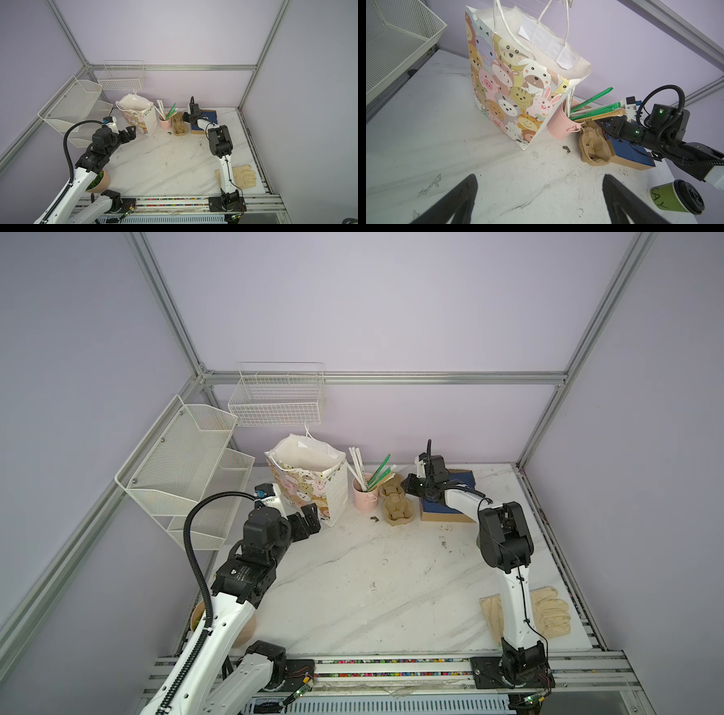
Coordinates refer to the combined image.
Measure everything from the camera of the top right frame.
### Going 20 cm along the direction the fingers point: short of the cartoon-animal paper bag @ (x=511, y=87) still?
no

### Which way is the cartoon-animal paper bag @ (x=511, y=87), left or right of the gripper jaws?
left

